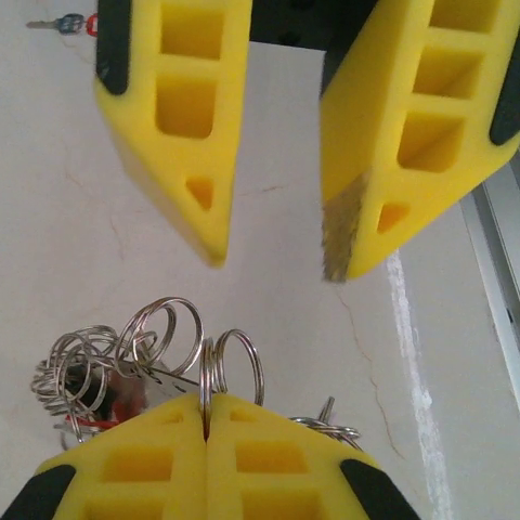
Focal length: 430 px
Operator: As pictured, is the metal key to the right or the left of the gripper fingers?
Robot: left
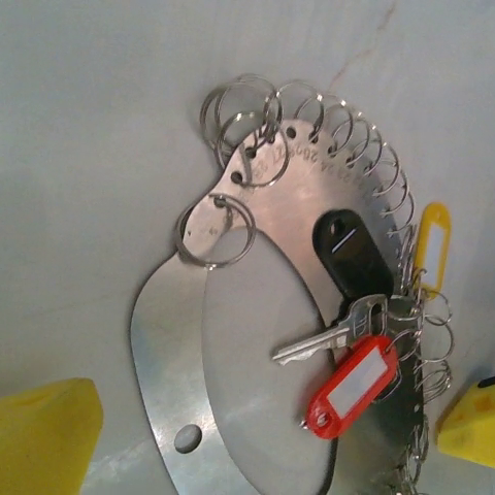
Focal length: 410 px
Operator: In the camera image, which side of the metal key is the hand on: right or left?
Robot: left
